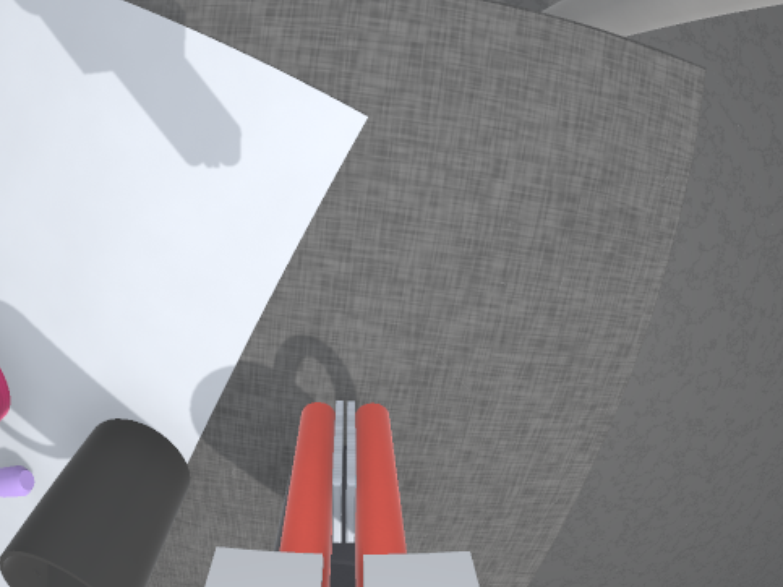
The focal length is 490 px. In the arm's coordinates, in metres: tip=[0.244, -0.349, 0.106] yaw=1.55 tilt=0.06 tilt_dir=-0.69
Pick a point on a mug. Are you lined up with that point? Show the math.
Mug: at (99, 531)
Where the gripper would land: (354, 300)
Offset right in the image ≈ -0.116 m
Offset up in the image ≈ -0.089 m
Image right, in the arm's axes = (cos(yaw), sin(yaw)) = (cos(1.55), sin(1.55)) = (0.021, 1.000)
Image up, in the arm's axes = (-sin(yaw), cos(yaw)) = (-1.000, 0.021)
Move = offset right * image right + offset up * image up = -0.116 * (0.021, 1.000) + (-0.089) * (-1.000, 0.021) = (0.087, -0.118) m
Goal = tip + move = (0.244, -0.349) + (0.087, -0.118) = (0.331, -0.467) m
Length of the move = sqrt(0.087^2 + (-0.118)^2) = 0.147 m
Lined up (within 0.02 m)? 0.147 >= 0.02, so no
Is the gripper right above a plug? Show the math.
Plug: at (10, 482)
Where the gripper would land: (354, 300)
Offset right in the image ≈ -0.243 m
Offset up in the image ≈ -0.142 m
Image right, in the arm's axes = (cos(yaw), sin(yaw)) = (cos(1.55), sin(1.55)) = (0.021, 1.000)
Image up, in the arm's axes = (-sin(yaw), cos(yaw)) = (-1.000, 0.021)
Move = offset right * image right + offset up * image up = -0.243 * (0.021, 1.000) + (-0.142) * (-1.000, 0.021) = (0.137, -0.246) m
Goal = tip + move = (0.244, -0.349) + (0.137, -0.246) = (0.381, -0.595) m
Length of the move = sqrt(0.137^2 + (-0.246)^2) = 0.282 m
Lined up (within 0.02 m)? 0.282 >= 0.02, so no
